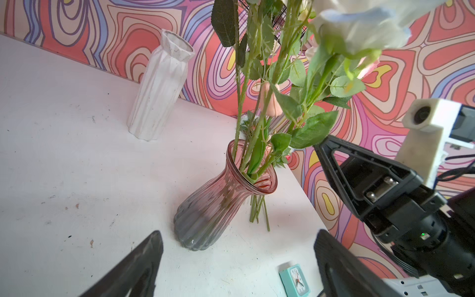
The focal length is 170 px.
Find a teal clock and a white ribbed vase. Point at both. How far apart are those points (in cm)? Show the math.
Teal clock: pixel (294, 280), depth ≈ 40.4 cm
White ribbed vase: pixel (161, 85), depth ≈ 34.9 cm
Difference in the image plane ≈ 51.8 cm
Depth difference = 40.4 − 34.9 = 5.5 cm
Straight-line distance = √(difference in the image plane² + depth difference²) = √(51.8² + 5.5²) = 52.1 cm
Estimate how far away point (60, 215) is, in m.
0.253
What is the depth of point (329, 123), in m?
0.168
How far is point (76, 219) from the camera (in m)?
0.261
